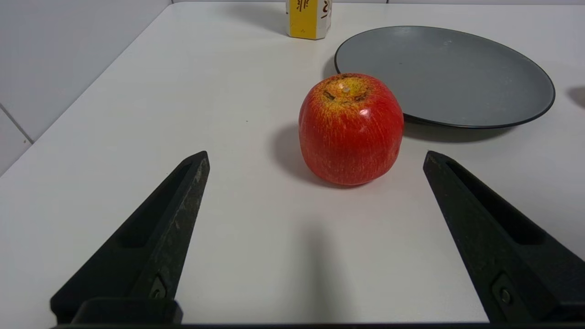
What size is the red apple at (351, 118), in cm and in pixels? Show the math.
Actual size ≈ 7.9 cm
Edge pixels: (351, 73), (351, 184)
Apparent size = 184 - 73 = 111 px
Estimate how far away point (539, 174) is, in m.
0.235
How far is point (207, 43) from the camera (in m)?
0.419
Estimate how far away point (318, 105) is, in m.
0.196
